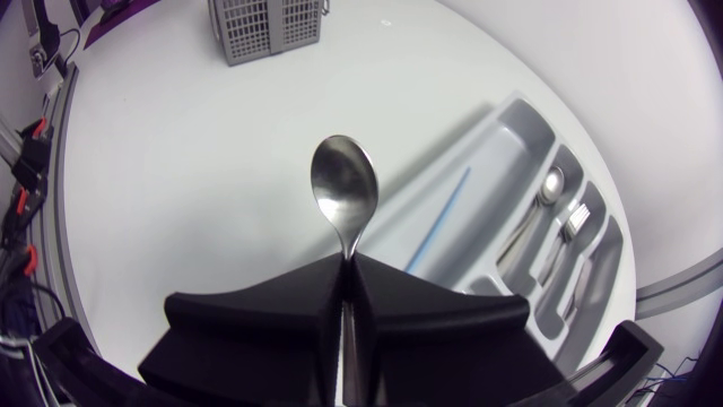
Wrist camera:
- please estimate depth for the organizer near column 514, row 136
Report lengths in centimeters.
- Roughly 31.1 cm
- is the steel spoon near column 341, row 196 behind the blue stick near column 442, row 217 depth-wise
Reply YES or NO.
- NO
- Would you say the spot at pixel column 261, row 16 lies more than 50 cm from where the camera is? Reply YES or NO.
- NO
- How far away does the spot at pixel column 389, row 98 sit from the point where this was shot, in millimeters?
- Roughly 307 mm
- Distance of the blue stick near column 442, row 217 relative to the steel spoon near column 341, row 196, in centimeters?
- Roughly 16.8 cm
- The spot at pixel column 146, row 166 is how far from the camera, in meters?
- Roughly 0.225 m
